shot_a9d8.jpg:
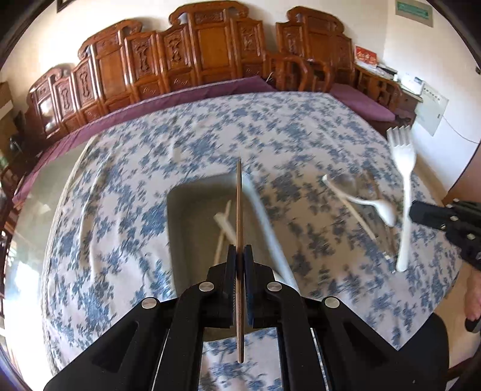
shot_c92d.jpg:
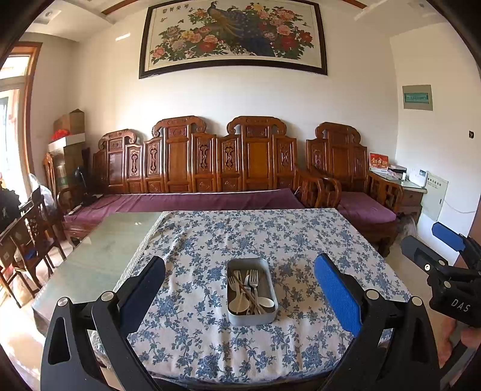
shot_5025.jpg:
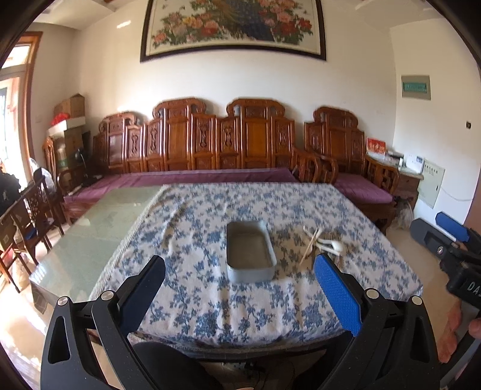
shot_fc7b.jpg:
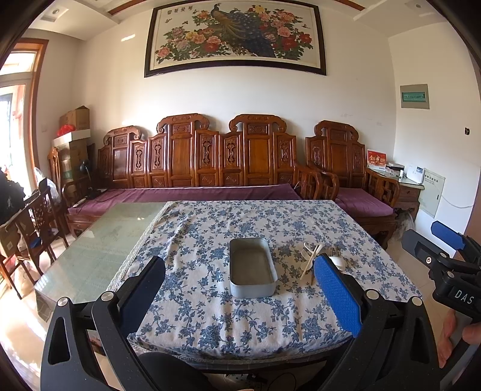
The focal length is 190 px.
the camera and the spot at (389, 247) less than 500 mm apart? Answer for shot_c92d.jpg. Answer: Nope.
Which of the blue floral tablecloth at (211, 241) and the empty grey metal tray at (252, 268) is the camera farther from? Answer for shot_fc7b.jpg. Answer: The blue floral tablecloth.
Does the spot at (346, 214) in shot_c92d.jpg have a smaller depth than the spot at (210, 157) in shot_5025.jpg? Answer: Yep.
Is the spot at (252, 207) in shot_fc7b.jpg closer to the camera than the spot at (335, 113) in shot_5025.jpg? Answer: Yep.
